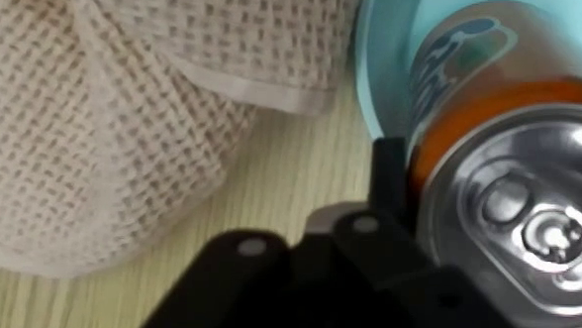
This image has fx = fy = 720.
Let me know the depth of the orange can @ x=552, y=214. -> roughly 13.9 cm
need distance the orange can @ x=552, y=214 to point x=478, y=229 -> roughly 1.5 cm
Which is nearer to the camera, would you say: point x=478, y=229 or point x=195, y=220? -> point x=478, y=229
